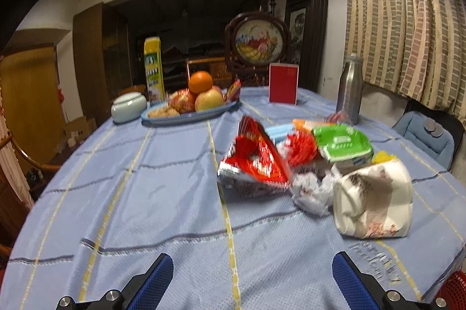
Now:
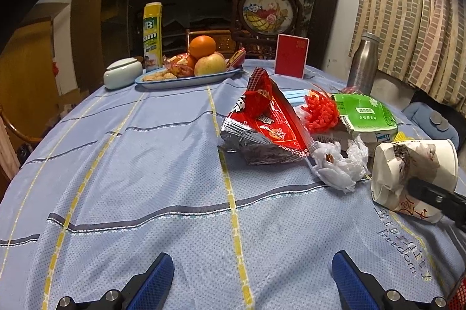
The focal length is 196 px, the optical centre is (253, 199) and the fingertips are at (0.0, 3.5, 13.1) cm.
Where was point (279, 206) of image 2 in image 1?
[265, 230]
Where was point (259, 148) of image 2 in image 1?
[251, 183]
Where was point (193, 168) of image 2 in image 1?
[198, 202]
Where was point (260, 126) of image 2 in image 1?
[250, 164]
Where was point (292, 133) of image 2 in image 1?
[277, 168]
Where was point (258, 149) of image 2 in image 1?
[249, 184]
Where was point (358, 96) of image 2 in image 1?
[336, 126]
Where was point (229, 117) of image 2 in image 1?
[223, 160]
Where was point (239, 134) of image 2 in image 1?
[231, 176]
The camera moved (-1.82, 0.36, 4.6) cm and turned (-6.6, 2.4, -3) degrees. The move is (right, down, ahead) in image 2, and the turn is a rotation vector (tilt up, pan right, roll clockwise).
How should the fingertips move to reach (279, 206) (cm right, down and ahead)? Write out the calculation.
In image 1: (265, 230)
Lens distortion: small
Without the rotation = (265, 230) rotated by (6.6, -2.4, 3) degrees = (256, 208)
Disparity in x = 256 - 279 = -23 px
Pixels from centre = 256 - 253 = 3 px
Depth = (focal length * move right - pixels from centre * move ahead) / disparity = (196 * (-1.82) - 3 * 4.6) / (-23) = (-356.72 - 13.8) / (-23) = -370.52 / (-23) = 16.1 cm
Right of the camera = (x - centre x) * depth / focal length = (279 - 253) * 16.1 / 196 = 2.1 cm
Down from the camera = (y - centre y) * depth / focal length = (206 - 199) * 16.1 / 196 = 0.6 cm
From the fingertips = (right, down, depth) - fingertips = (2.1, 0.6, 16.1) - (0.0, 3.5, 13.1) = (2.1, -2.9, 3.0) cm
Would closing now pinch that exact spot? no
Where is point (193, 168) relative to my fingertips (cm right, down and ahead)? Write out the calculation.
In image 1: (198, 202)
Lens distortion: small
Without the rotation = (198, 202) rotated by (6.6, -2.4, 3) degrees = (189, 176)
Disparity in y = 176 - 168 = 8 px, too small to triangulate
Depth by eye: about 17.6 cm
Right of the camera: about -5.6 cm
Down from the camera: about -2.9 cm
From the fingertips = (right, down, depth) - fingertips = (-5.6, -2.9, 17.6) - (0.0, 3.5, 13.1) = (-5.6, -6.4, 4.5) cm
Would closing now pinch that exact spot? no
